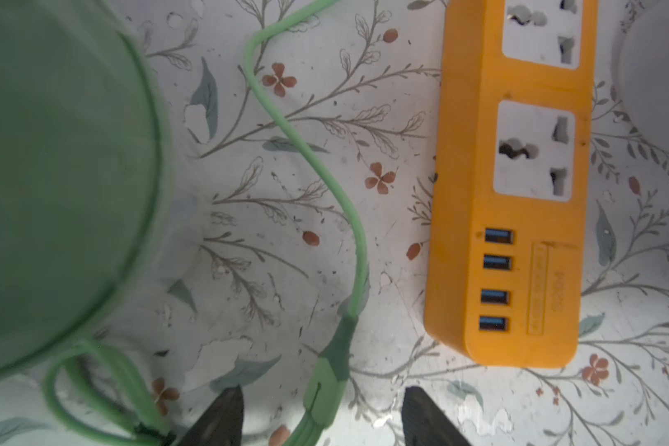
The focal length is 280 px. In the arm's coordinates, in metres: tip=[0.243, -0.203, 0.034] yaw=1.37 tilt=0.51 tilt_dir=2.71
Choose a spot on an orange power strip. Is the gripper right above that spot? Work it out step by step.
Orange power strip: pixel (503, 292)
Going straight down, the gripper lands at: (329, 400)
Offset right in the picture ≈ 0.066 m
Offset up in the picture ≈ 0.034 m
Picture right, in the arm's axes = (cos(yaw), sin(yaw)) = (cos(1.37), sin(1.37)) = (0.199, 0.980)
Picture up, in the arm's axes = (-sin(yaw), cos(yaw)) = (-0.980, 0.199)
Move = offset right × picture right + offset up × picture up = 0.066 × (0.199, 0.980) + 0.034 × (-0.980, 0.199) = (-0.020, 0.071) m
Goal = tip + move = (0.243, -0.203) + (-0.020, 0.071) = (0.223, -0.132) m
Length of the move = √((-0.020)² + 0.071²) = 0.074 m
Lined up (within 0.02 m)? 0.074 ≥ 0.02, so no
